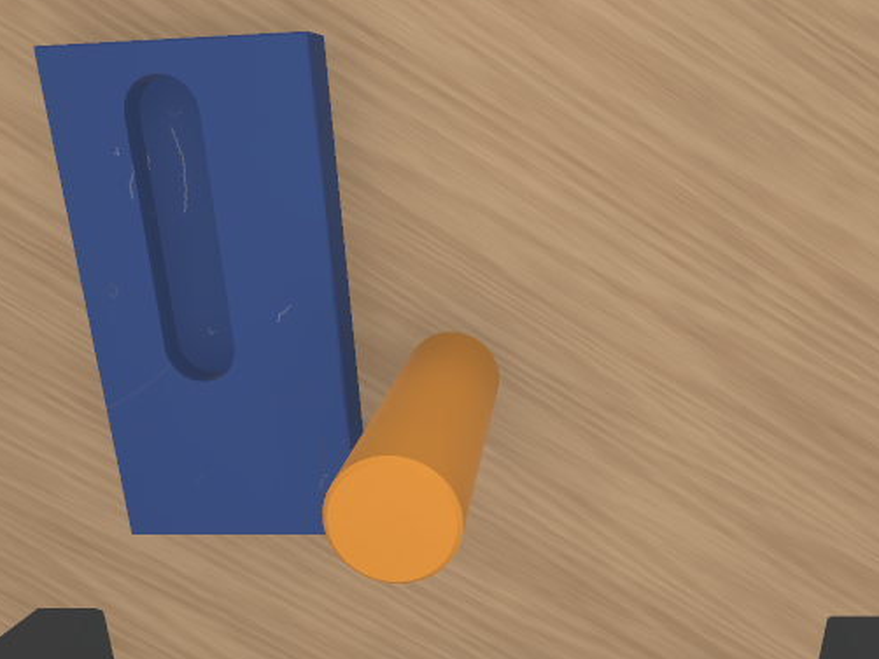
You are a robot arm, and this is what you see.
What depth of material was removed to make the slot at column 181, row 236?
7 mm.
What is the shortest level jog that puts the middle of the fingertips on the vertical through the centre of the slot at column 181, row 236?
78 mm.
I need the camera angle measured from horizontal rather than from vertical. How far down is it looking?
73°.
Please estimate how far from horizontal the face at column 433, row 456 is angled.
90°.
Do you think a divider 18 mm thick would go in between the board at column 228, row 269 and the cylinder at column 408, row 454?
No.
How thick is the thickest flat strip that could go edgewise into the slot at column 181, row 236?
16 mm.
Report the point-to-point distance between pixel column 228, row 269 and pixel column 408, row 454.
80 mm.
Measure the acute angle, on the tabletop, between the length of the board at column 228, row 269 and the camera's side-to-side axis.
86°.
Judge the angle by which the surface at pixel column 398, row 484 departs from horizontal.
0°.
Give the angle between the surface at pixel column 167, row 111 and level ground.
0°.
